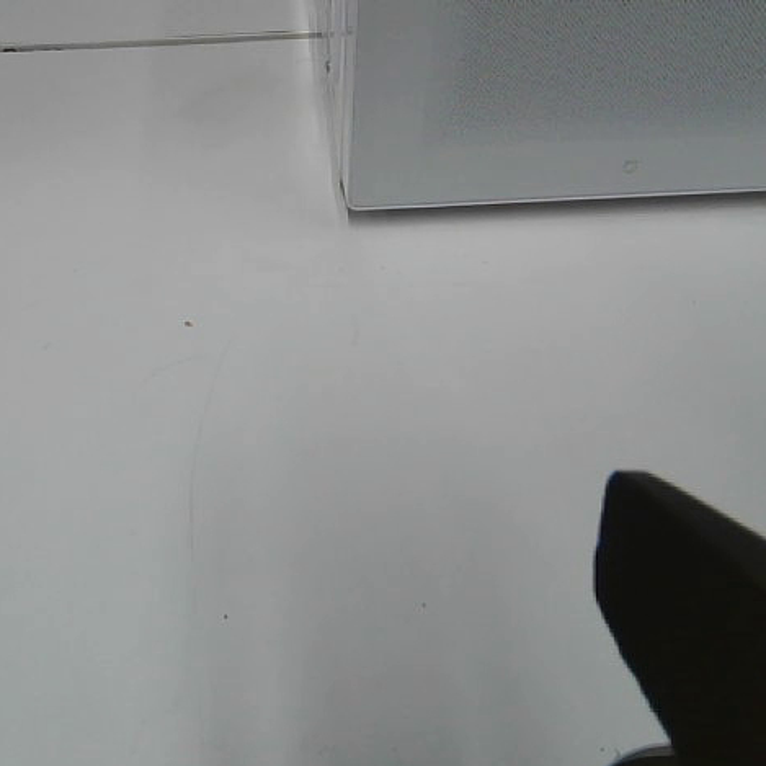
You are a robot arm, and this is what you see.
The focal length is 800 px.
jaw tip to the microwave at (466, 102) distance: 16.4 inches.
